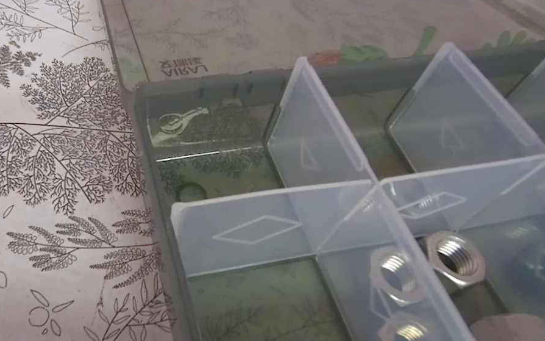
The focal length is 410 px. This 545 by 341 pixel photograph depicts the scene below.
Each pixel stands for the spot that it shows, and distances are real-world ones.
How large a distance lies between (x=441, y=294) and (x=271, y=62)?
16.4 centimetres

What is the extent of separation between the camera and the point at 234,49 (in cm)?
26.1

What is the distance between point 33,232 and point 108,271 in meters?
0.039

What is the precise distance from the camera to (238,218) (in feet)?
0.505

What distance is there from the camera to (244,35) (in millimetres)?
272

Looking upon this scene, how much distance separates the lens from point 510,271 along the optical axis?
204 millimetres

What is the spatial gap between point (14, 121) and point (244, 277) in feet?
0.466

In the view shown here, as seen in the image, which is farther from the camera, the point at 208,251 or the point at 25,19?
the point at 25,19

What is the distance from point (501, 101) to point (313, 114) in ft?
0.238

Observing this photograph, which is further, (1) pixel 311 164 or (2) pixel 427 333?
(1) pixel 311 164

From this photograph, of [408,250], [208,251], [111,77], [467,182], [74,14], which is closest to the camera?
[408,250]

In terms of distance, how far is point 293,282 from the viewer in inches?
7.13

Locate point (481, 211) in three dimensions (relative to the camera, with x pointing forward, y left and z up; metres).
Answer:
(0.205, -0.082, -0.016)

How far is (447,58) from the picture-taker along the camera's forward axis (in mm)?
206

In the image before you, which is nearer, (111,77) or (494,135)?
(494,135)

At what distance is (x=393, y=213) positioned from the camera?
0.144 meters

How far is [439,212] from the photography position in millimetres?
200

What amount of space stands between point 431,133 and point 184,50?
13.8cm

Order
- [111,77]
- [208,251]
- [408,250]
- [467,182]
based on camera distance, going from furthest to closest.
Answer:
[111,77] → [467,182] → [208,251] → [408,250]

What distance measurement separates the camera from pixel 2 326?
140 mm

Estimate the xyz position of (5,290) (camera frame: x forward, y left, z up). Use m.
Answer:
(0.147, 0.109, -0.047)

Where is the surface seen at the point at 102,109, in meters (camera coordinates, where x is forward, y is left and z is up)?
(0.211, 0.093, 0.032)
